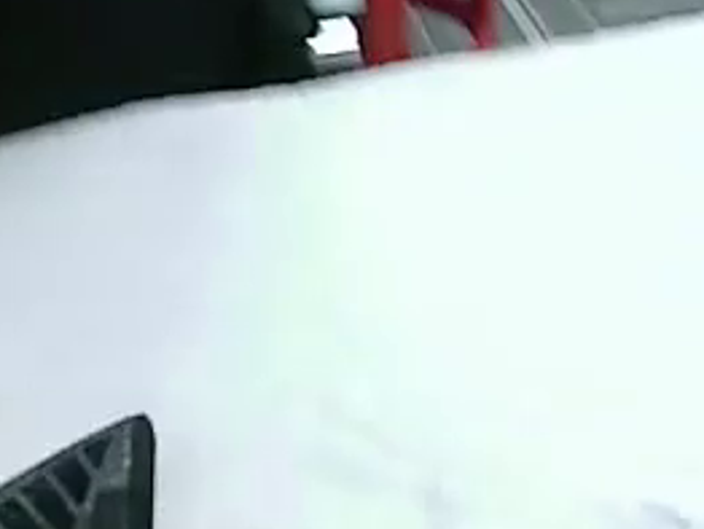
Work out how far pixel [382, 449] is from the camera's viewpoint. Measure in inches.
Approx. 15.3 inches.

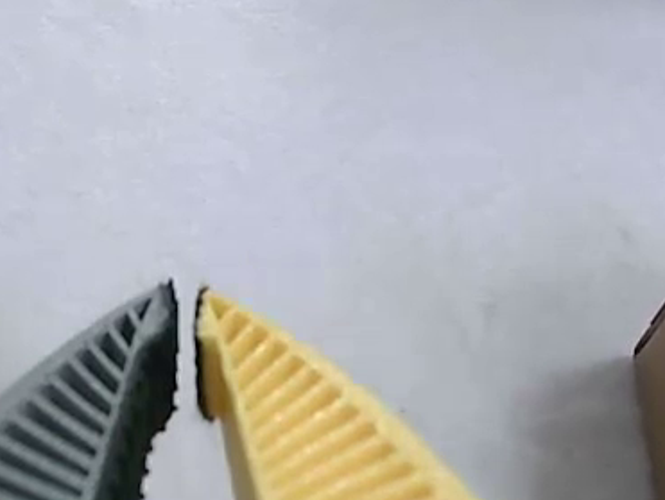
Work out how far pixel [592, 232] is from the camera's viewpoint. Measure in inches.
Approx. 11.6 inches.

